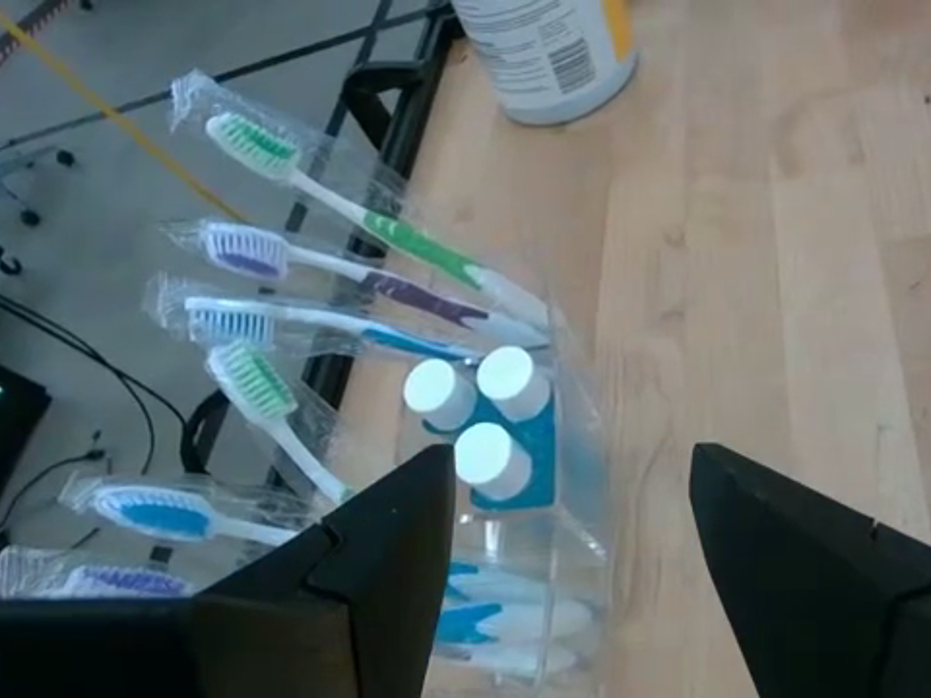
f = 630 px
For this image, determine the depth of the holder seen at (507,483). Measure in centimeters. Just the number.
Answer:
21.7
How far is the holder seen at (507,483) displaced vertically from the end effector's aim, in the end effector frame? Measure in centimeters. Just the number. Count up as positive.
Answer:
-6.0
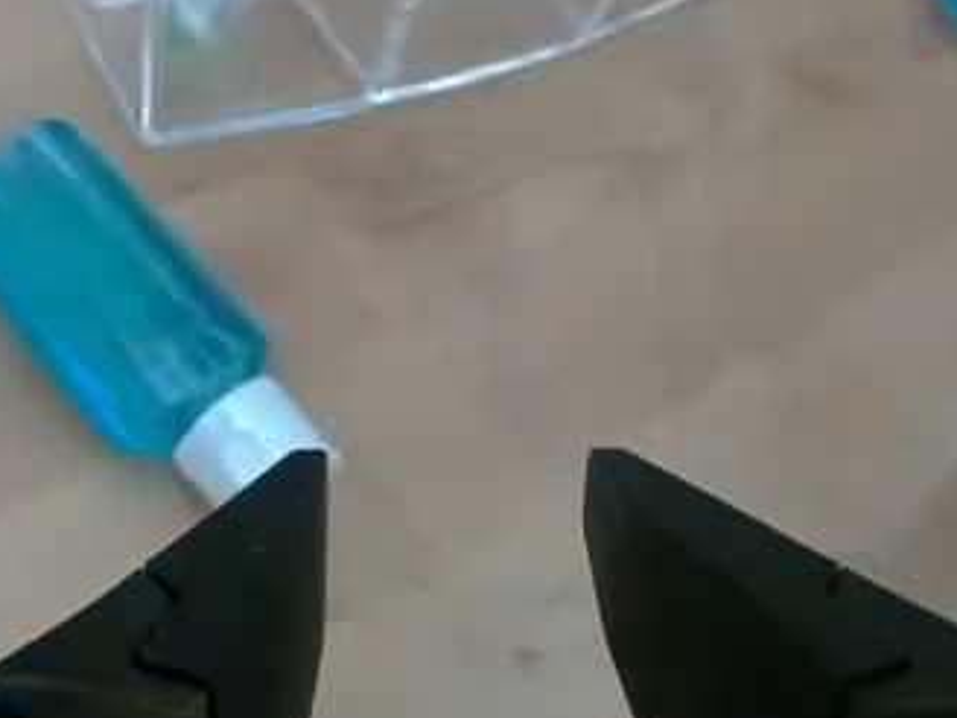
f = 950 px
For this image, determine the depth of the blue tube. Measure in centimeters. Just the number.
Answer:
16.2
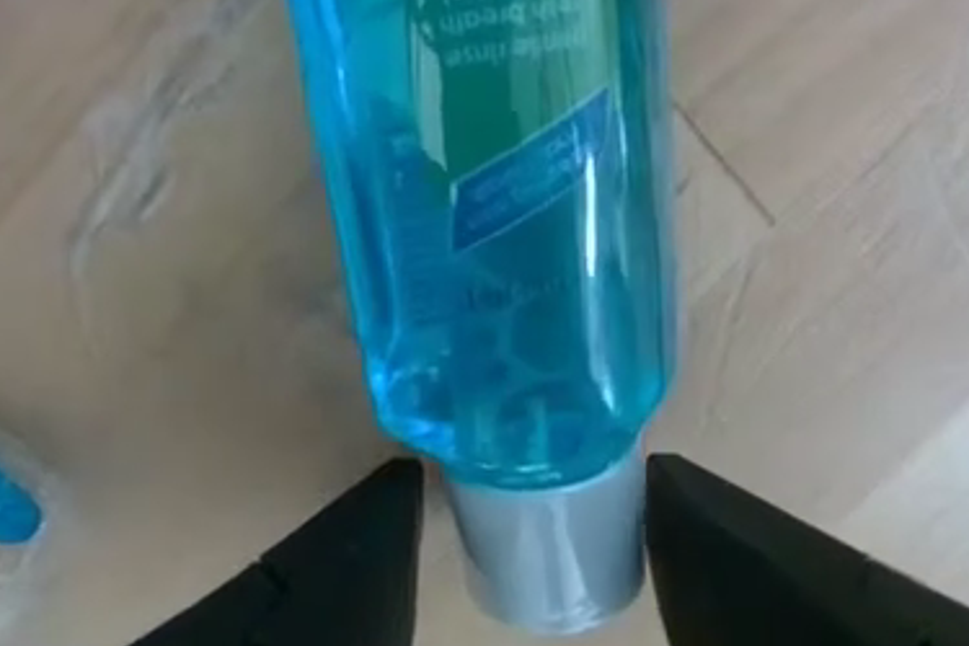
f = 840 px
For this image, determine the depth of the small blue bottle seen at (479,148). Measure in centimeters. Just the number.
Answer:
7.1
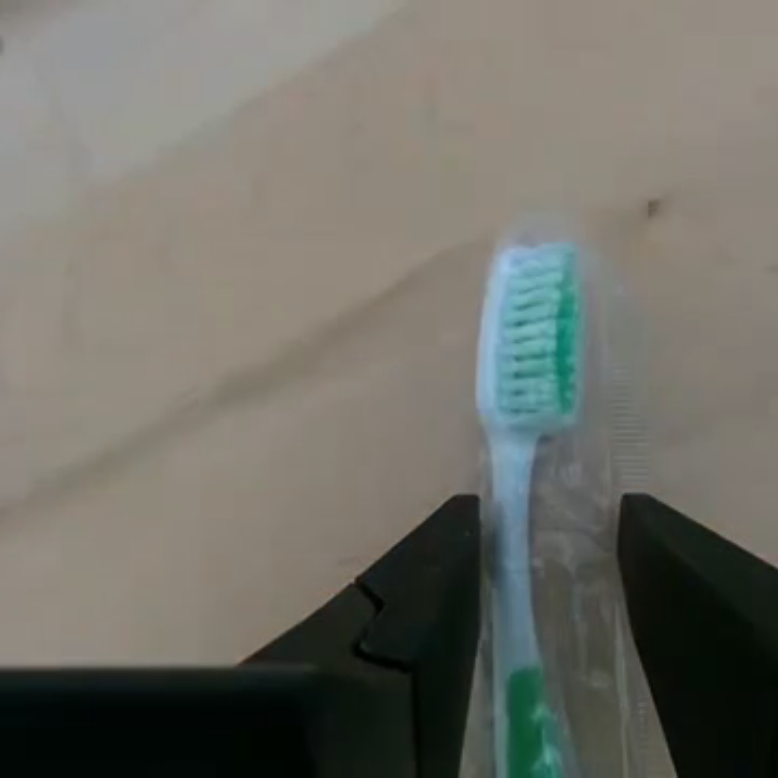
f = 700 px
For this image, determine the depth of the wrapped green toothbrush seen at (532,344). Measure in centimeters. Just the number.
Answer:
10.6
